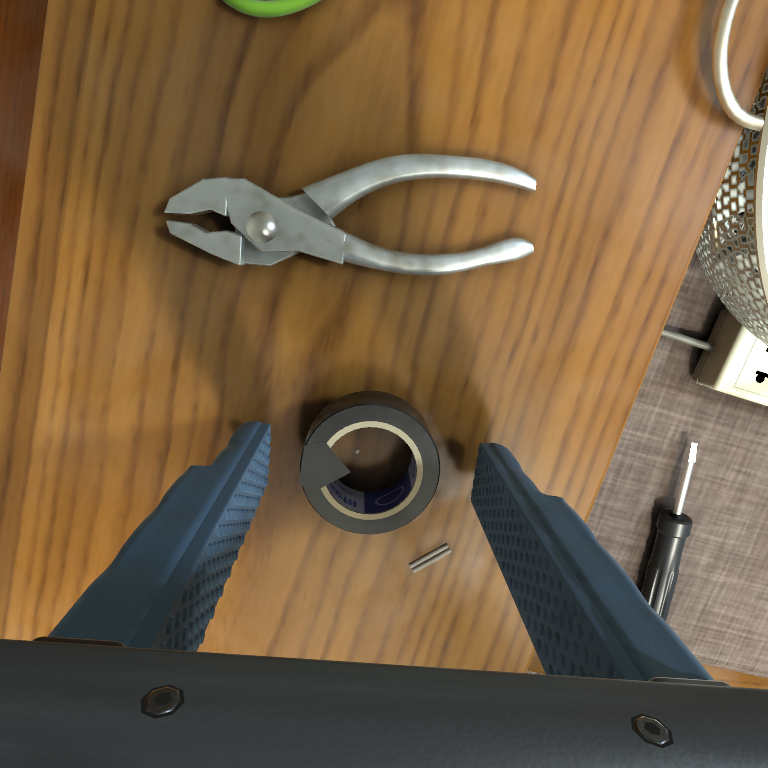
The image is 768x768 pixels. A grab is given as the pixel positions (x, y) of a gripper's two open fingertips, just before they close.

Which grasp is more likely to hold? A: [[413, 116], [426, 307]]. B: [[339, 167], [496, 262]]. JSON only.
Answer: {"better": "A", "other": "too_narrow"}

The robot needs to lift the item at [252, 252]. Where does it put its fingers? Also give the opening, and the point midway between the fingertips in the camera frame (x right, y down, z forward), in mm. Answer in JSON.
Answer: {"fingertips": [[350, 88], [363, 333]], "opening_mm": 83, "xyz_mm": [-9, -59, 194]}

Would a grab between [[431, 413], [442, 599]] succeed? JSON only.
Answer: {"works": false, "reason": "finger_hits_object"}

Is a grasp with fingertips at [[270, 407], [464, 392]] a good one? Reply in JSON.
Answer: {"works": false, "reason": "slips"}

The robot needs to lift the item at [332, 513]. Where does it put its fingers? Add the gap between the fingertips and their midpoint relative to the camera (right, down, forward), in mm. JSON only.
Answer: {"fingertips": [[275, 460], [464, 451]], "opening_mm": 73, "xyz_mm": [-5, 28, 213]}

